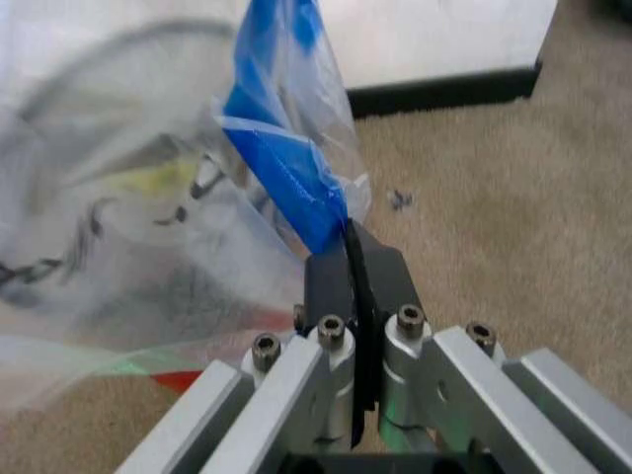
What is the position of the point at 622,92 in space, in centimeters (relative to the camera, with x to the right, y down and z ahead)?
(55.9, -19.8, 56.9)

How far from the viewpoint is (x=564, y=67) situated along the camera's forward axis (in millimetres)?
614

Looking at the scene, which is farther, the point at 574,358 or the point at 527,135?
the point at 527,135

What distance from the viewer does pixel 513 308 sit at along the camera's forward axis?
1.374 feet

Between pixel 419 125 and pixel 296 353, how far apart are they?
0.565 m

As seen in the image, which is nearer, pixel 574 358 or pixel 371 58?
pixel 574 358

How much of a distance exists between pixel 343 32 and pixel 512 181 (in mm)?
324

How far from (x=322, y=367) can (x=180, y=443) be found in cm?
3.3

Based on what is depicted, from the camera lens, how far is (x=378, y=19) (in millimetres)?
491

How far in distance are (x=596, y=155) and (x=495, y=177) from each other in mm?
169

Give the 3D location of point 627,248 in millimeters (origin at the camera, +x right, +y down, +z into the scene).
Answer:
(436, 10, 437)

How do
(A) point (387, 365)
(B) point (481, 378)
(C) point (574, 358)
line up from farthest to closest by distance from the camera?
1. (C) point (574, 358)
2. (A) point (387, 365)
3. (B) point (481, 378)

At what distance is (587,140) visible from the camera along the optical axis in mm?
529

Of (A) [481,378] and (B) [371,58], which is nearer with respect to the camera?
(A) [481,378]

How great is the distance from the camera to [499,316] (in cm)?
41.6

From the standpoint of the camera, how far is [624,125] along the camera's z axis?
1.754 ft

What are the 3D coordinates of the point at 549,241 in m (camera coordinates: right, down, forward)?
(0.342, 0.003, 0.456)

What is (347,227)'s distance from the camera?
0.430 feet

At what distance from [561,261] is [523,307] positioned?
85 millimetres

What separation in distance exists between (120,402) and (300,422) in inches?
17.58

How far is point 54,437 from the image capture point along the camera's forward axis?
15.91 inches

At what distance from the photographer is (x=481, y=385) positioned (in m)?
0.064

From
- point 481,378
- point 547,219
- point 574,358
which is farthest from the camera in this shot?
point 547,219
